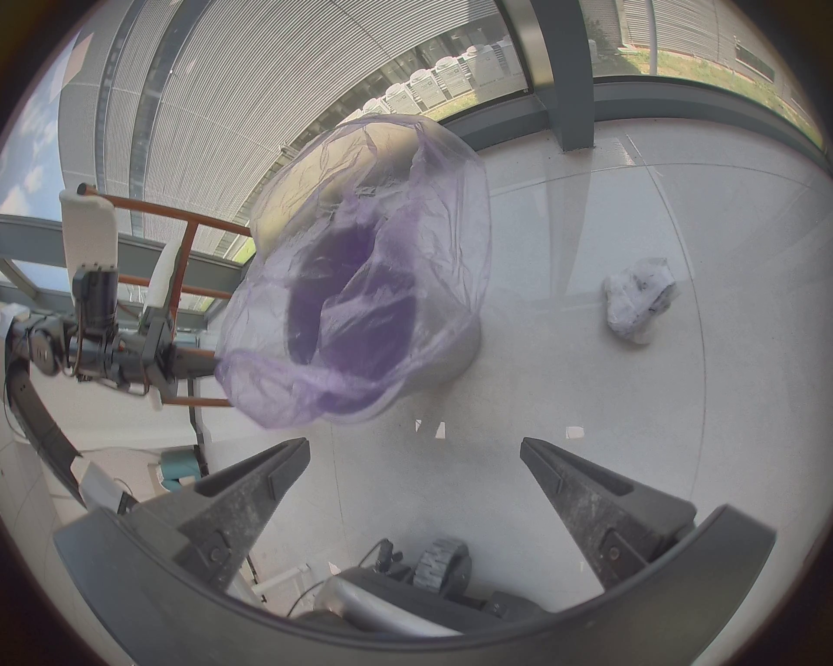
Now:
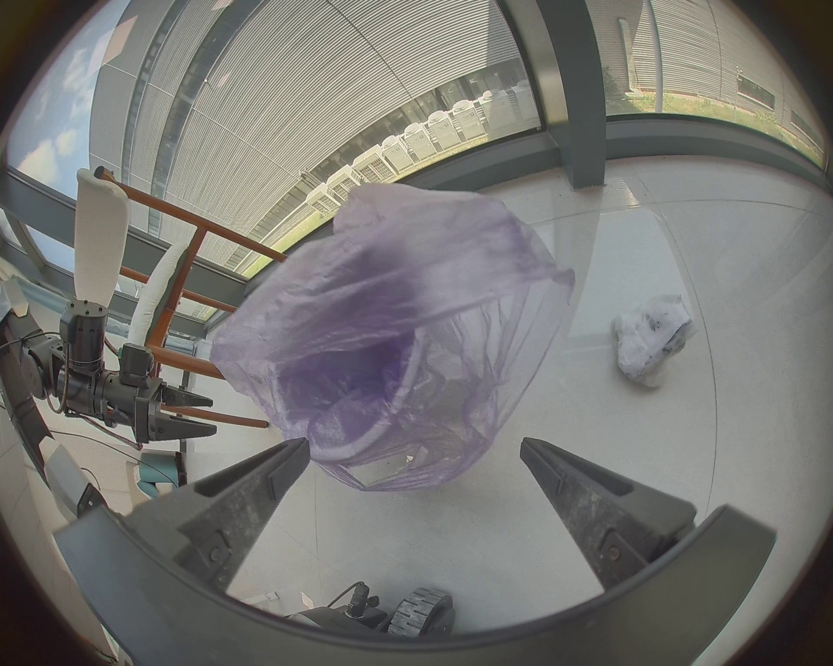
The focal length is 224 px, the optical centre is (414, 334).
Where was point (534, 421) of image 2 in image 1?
[530, 377]
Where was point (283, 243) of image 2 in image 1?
[270, 221]
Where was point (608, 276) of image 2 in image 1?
[598, 238]
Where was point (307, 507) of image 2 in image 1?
[327, 476]
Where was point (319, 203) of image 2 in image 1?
[302, 177]
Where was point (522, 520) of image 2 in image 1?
[525, 469]
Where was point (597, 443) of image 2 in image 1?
[590, 396]
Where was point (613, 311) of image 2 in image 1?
[604, 271]
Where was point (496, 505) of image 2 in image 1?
[500, 456]
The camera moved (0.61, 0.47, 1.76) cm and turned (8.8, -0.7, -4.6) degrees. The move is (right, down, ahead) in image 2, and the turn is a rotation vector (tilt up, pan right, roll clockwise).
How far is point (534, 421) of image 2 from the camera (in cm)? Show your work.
Same point in image 1: (530, 377)
Lens distortion: too large to triangulate
Estimated depth ≈ 28.8 cm
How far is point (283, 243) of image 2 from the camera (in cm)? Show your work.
Same point in image 1: (270, 221)
Lens distortion: too large to triangulate
Estimated depth ≈ 77.7 cm
